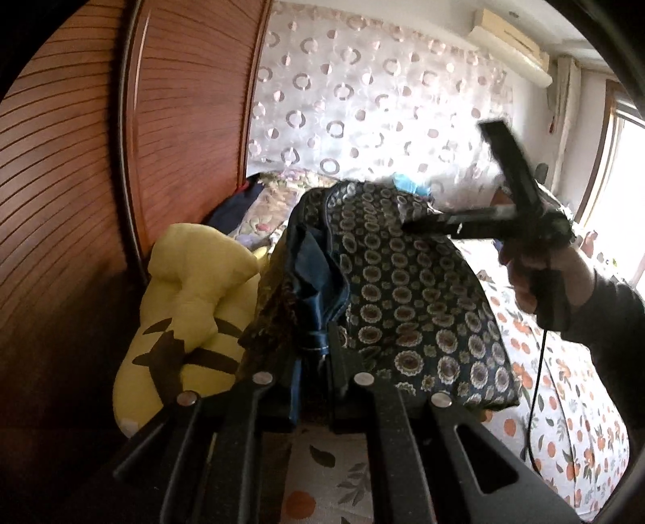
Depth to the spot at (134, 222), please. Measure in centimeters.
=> roughly 39.9 cm
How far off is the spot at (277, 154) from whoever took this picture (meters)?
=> roughly 1.822 m
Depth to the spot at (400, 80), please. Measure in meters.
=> roughly 1.376 m
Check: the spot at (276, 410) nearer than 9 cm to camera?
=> yep
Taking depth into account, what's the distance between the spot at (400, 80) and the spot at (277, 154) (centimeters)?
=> roughly 114.8 cm
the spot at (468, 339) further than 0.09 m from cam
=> yep
